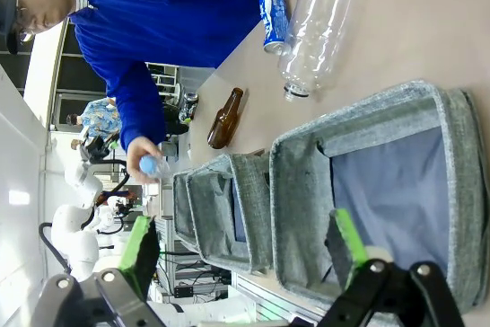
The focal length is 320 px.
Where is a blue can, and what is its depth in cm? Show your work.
Position in the image: (273, 5)
Opposite edges: (264, 22), (287, 19)
Size in the image = √((287 − 264)² + (22 − 19)²) = 23 px
Actual size ≈ 4.5 cm
Depth = focal length × actual size / size in the image = 320 × 4.5 / 23 = 62.6 cm
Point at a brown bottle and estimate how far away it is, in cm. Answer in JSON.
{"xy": [223, 128], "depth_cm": 82.2}
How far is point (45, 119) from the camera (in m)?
4.763
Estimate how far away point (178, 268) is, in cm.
251.9
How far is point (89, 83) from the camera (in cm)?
521.9
